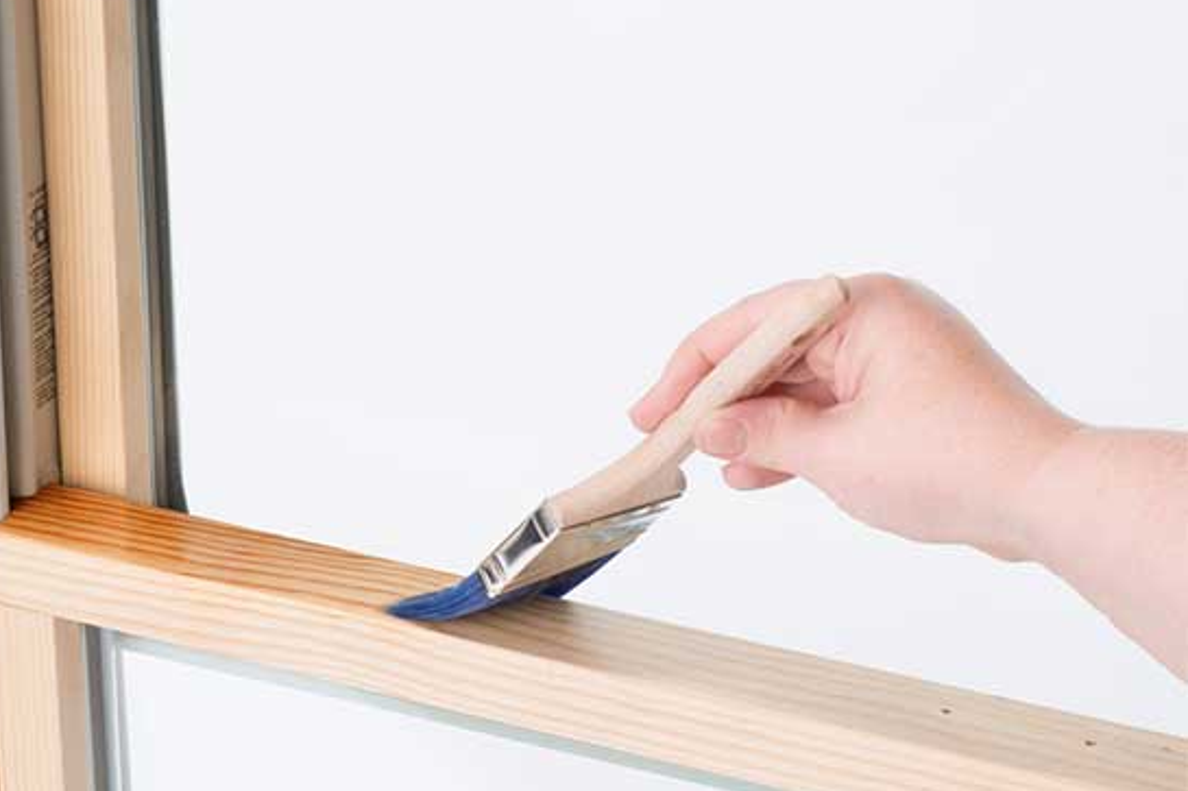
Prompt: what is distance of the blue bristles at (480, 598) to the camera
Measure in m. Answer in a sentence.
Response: The depth of the blue bristles at (480, 598) is 1.234 m.

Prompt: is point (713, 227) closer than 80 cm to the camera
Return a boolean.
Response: false

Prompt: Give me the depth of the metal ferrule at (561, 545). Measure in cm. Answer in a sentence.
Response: From where the picture was taken, the metal ferrule at (561, 545) is about 122.0 cm away.

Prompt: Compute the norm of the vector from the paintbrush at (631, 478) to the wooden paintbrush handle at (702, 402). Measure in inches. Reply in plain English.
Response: Straight-line distance, the paintbrush at (631, 478) to the wooden paintbrush handle at (702, 402): 1.5 in.

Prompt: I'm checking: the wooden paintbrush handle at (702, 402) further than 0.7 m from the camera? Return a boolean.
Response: true

